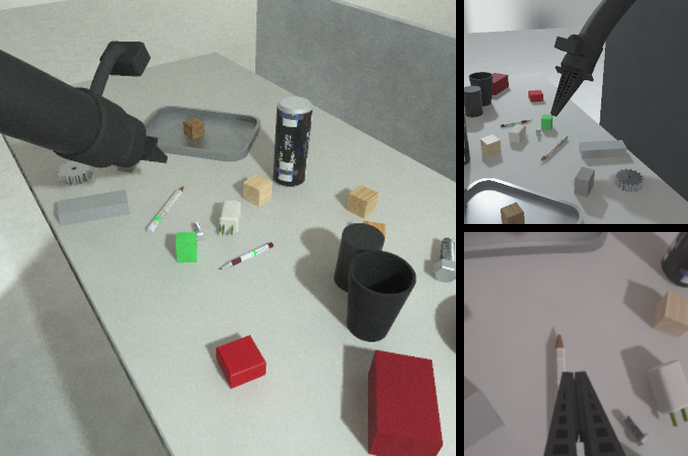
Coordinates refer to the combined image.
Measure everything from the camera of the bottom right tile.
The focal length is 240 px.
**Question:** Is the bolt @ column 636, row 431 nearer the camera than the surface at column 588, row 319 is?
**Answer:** Yep

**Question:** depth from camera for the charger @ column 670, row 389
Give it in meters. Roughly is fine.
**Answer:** 0.20 meters

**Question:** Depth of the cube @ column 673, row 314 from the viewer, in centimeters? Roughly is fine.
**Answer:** 22 centimeters

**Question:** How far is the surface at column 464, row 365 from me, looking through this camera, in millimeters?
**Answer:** 215 millimeters

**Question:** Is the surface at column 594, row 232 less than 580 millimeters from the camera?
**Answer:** Yep

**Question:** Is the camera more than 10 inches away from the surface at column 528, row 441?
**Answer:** Nope

